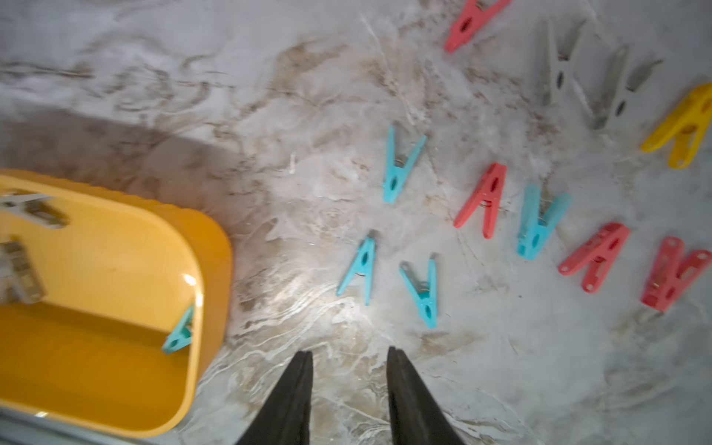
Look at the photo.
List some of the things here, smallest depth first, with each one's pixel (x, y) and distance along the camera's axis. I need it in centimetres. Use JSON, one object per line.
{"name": "red clothespin", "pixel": [473, 17], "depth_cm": 17.8}
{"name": "gray clothespin", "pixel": [560, 66], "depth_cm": 18.0}
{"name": "gray clothespin", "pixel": [622, 86], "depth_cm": 18.0}
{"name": "red clothespin", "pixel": [487, 193], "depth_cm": 19.7}
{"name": "red clothespin", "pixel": [601, 251], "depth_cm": 19.9}
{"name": "blue clothespin", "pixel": [535, 231], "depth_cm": 20.0}
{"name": "blue clothespin", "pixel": [396, 176], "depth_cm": 20.1}
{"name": "blue clothespin", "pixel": [362, 265], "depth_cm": 21.2}
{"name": "blue clothespin", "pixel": [425, 300], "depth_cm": 21.4}
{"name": "blue clothespin", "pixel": [181, 337], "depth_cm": 22.9}
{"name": "yellow plastic bin", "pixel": [132, 312], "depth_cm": 24.2}

